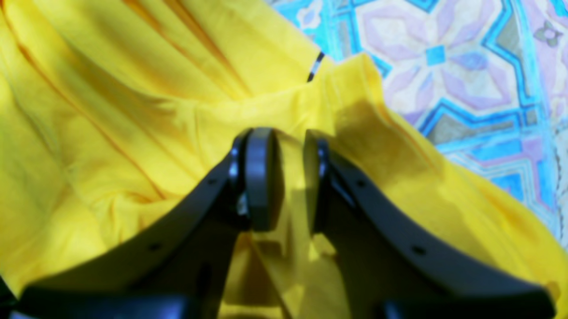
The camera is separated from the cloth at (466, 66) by 11.8 centimeters.
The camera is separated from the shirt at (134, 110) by 12.1 centimeters.
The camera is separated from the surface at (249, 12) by 11.9 centimeters.
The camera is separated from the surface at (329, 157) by 9.2 centimeters.
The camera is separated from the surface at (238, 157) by 9.0 centimeters.
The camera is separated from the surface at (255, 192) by 8.9 centimeters.
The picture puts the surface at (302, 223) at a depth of 10.8 centimeters.
